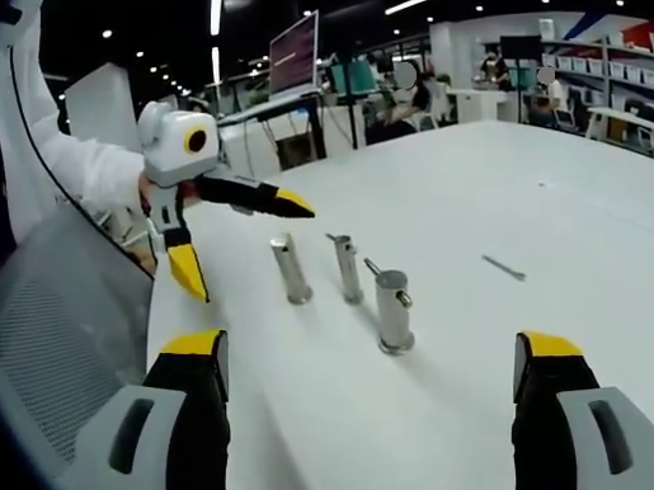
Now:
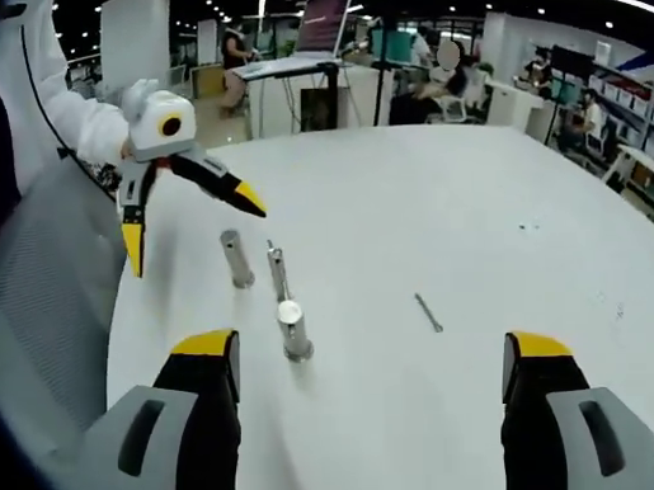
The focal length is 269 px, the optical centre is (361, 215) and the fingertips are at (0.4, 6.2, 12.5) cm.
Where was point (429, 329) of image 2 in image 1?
[511, 280]
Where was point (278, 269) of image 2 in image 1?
[348, 259]
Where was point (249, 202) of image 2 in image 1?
[294, 205]
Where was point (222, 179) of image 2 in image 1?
[259, 190]
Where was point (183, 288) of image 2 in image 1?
[237, 319]
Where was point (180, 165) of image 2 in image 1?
[209, 188]
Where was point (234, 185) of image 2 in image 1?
[273, 193]
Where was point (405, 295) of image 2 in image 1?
[473, 258]
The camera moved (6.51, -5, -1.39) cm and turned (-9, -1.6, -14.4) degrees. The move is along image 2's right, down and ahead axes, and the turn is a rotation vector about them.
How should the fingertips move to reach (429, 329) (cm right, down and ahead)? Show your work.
In image 1: (511, 280)
Lens distortion: too large to triangulate
Estimated depth ≈ 23.7 cm
Right of the camera ≈ 6.6 cm
Down from the camera ≈ 11.0 cm
Offset = (right, down, depth) - fingertips = (6.6, 11.0, 23.7) - (0.4, 6.2, 12.5) = (6.2, 4.8, 11.2) cm
Between the fingers? no
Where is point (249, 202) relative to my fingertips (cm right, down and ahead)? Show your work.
In image 1: (294, 205)
Lens distortion: too large to triangulate
Estimated depth ≈ 27.4 cm
Right of the camera ≈ -12.1 cm
Down from the camera ≈ -1.4 cm
Offset = (right, down, depth) - fingertips = (-12.1, -1.4, 27.4) - (0.4, 6.2, 12.5) = (-12.5, -7.6, 14.9) cm
Between the fingers? no
